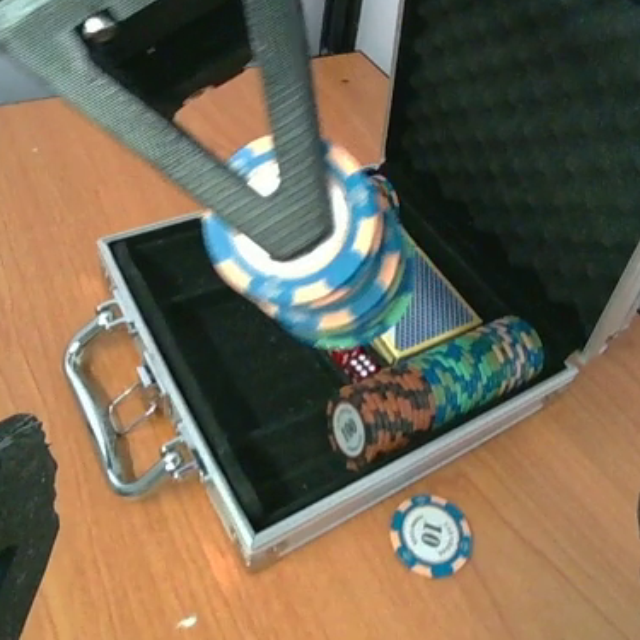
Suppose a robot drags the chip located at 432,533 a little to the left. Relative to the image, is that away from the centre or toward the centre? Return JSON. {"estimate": "toward the centre"}
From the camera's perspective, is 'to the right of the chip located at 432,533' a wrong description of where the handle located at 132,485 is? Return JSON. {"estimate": "yes"}
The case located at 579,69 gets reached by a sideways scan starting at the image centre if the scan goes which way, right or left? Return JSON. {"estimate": "right"}
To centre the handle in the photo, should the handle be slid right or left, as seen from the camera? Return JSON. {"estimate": "right"}
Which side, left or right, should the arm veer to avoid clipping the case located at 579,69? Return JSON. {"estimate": "left"}
